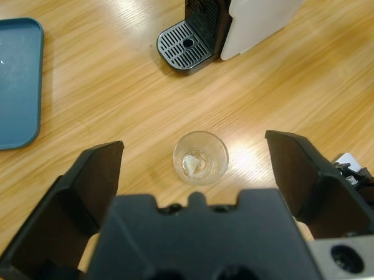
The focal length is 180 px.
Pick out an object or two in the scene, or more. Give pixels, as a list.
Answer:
- clear glass tumbler (201, 156)

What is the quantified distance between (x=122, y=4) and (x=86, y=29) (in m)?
0.086

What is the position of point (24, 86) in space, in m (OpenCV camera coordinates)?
(-0.276, -0.091, 0.323)

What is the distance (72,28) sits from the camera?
359 millimetres

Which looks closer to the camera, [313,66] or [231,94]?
[231,94]

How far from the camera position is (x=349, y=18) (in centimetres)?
42.2

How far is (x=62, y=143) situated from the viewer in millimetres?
307

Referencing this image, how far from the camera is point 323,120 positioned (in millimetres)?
355

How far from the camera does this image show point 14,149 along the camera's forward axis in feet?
0.970

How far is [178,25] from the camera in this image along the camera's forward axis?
0.345m

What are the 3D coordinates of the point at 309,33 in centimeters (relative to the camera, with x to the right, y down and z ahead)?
(26.0, -22.5, 40.1)

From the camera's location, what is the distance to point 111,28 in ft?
1.194

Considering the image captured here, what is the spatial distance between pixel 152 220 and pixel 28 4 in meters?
0.513

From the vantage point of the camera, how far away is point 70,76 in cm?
33.6

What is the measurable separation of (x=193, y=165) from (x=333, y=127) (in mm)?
283

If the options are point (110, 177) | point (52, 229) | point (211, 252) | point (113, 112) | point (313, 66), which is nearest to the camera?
point (211, 252)

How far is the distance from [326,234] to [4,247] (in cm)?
40.3

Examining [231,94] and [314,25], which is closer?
[231,94]
